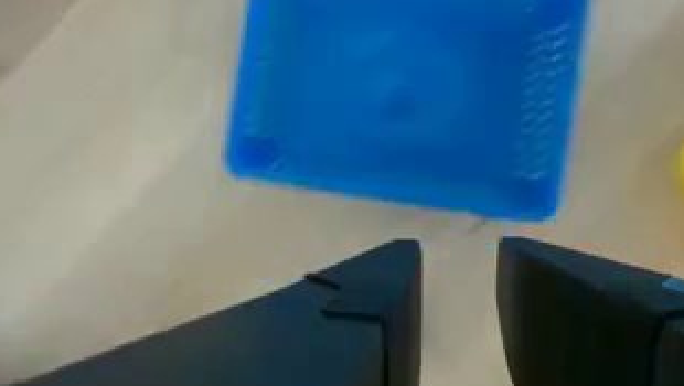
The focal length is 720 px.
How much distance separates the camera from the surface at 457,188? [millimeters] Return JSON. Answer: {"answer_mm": 383}
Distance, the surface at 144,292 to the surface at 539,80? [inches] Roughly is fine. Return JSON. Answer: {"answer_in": 10}
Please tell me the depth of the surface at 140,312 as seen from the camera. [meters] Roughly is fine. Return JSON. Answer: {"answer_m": 0.40}
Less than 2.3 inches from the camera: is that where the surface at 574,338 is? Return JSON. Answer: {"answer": false}
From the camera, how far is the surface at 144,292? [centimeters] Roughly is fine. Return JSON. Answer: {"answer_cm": 40}
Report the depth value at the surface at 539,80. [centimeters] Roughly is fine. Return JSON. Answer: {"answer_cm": 37}
